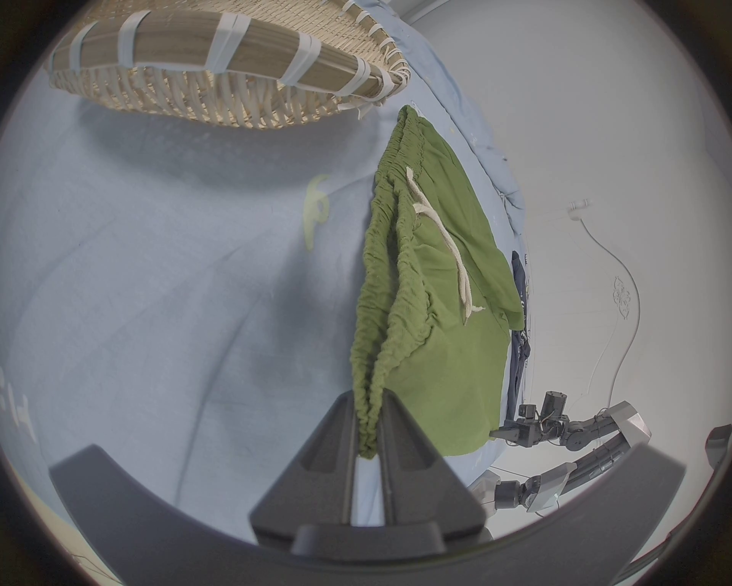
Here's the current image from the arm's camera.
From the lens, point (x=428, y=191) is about 18.2 cm away.
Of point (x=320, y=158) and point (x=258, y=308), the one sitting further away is point (x=320, y=158).
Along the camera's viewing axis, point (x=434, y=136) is 22.4 cm out.
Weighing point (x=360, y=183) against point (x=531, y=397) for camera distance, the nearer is point (x=360, y=183).
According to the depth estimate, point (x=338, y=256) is 13.2 cm from the camera.
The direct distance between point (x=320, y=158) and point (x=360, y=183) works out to 3.9 cm.
